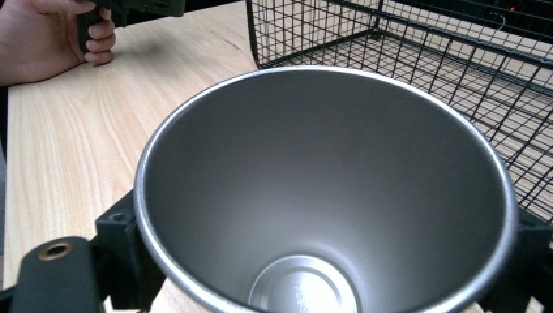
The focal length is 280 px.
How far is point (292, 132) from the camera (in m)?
0.097
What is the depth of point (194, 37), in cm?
42.1
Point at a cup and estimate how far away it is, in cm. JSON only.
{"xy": [326, 196], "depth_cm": 11.8}
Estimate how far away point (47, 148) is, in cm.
24.7
